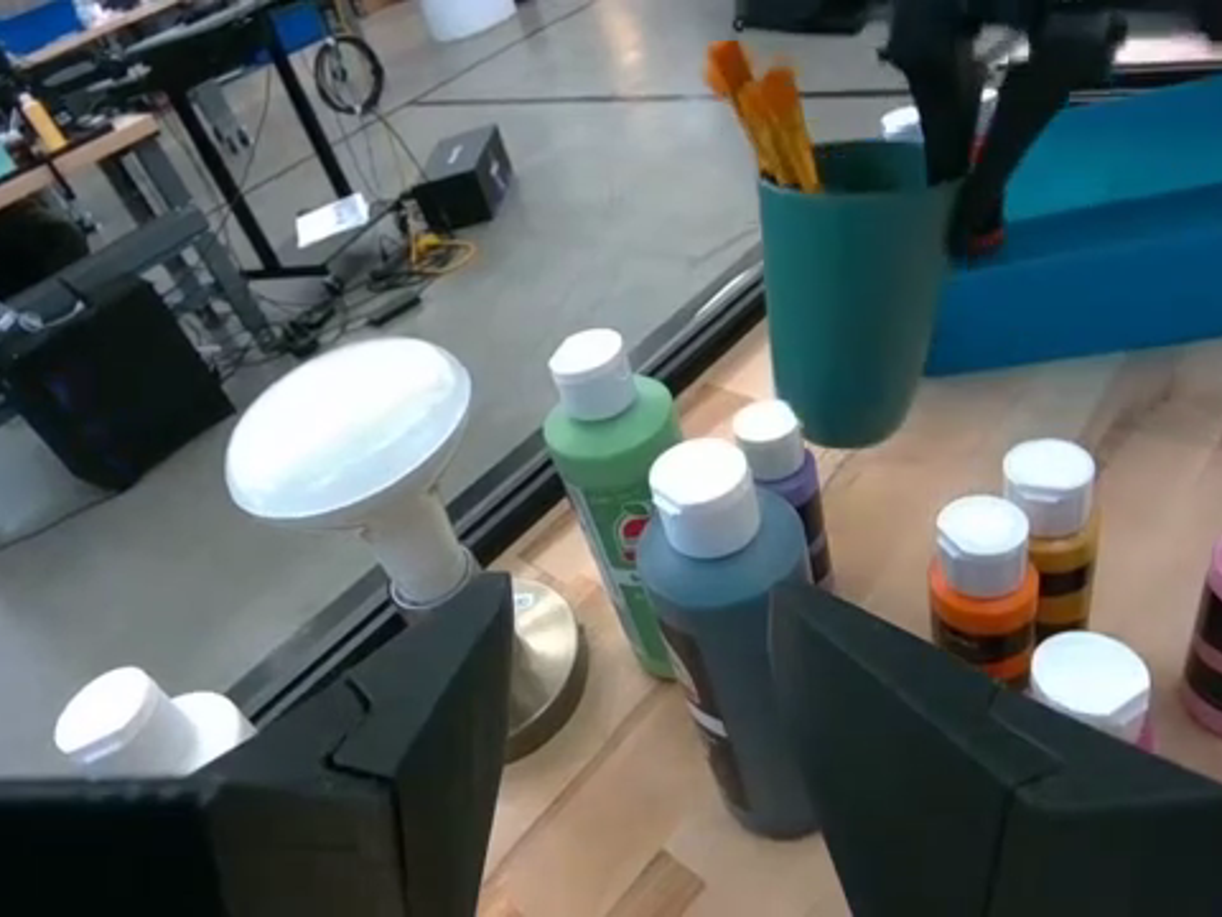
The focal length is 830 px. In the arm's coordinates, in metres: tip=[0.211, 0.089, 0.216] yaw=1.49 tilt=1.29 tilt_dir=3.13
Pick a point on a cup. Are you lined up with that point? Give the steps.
Cup: pixel (854, 284)
Going straight down, the gripper lands: below the image
Gap right in the image ≈ 0.088 m
Gap up in the image ≈ 0.232 m
Image right, in the arm's axes = (cos(yaw), sin(yaw)) = (cos(1.49), sin(1.49)) = (0.081, 0.997)
Image up, in the arm's axes = (-sin(yaw), cos(yaw)) = (-0.997, 0.081)
Move = gap right × image right + gap up × image up = 0.088 × (0.081, 0.997) + 0.232 × (-0.997, 0.081) = (-0.224, 0.107) m
New position = tip + move = (0.211, 0.089) + (-0.224, 0.107) = (-0.013, 0.196) m
Length of the move = √((-0.224)² + 0.107²) = 0.248 m
Lined up (within 0.02 m)? 0.248 ≥ 0.02, so no
